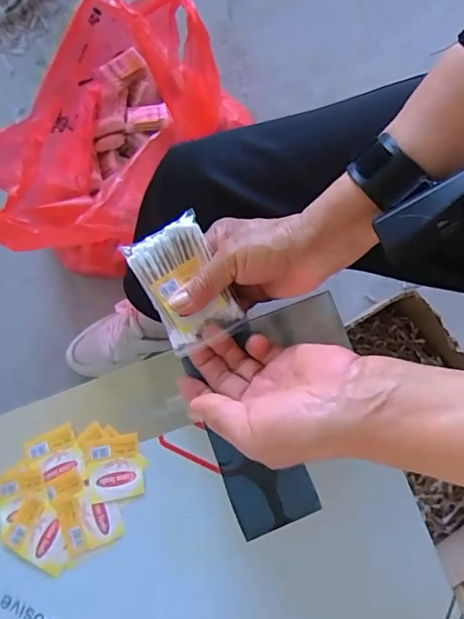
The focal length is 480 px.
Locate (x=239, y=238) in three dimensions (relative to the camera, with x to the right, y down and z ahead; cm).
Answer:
(0.6, -5.0, 33.4)

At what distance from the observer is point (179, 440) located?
374 mm

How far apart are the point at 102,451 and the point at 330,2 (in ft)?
2.903

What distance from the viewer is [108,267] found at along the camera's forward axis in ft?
2.611

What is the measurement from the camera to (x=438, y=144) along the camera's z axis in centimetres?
28.1

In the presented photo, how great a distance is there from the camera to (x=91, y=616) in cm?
36.9

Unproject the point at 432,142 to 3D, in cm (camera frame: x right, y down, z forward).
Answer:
(12.3, -10.2, 28.1)

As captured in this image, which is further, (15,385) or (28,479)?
(15,385)

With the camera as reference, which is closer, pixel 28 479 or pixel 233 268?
pixel 233 268

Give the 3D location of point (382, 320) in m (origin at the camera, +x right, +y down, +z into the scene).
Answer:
(0.241, 0.017, 0.762)

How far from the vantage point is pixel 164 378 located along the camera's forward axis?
0.383 m

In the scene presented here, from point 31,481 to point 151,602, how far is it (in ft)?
0.401

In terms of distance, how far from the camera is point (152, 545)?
0.368 metres

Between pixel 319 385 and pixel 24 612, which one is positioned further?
pixel 24 612

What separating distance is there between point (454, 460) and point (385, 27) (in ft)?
3.030

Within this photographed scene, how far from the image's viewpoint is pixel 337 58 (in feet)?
2.942

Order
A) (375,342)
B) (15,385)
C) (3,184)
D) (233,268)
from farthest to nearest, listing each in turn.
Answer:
(15,385)
(375,342)
(3,184)
(233,268)

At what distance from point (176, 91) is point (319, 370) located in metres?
0.615

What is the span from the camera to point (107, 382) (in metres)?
0.386

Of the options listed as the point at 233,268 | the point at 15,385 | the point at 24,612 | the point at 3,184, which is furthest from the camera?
the point at 15,385

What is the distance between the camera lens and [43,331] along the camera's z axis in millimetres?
969

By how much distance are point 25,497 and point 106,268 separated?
47.3cm

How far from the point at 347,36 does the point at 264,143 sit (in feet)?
2.216
